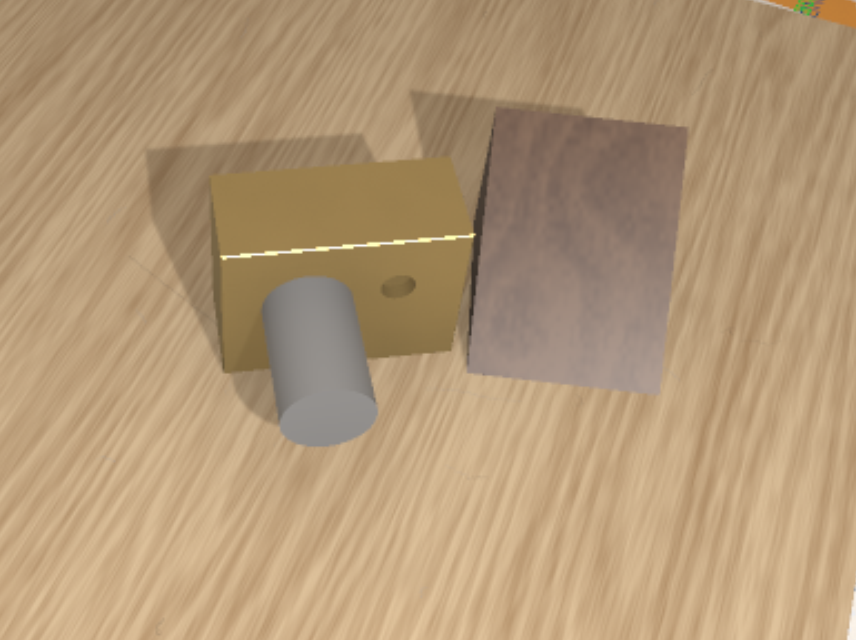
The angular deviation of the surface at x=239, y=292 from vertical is 0 deg.
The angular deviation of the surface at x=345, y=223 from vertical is 90 deg.
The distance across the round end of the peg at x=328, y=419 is 0.03 m.
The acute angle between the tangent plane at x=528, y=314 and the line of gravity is 51 deg.
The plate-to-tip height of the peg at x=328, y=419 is 0.05 m.
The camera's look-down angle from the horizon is 51 deg.
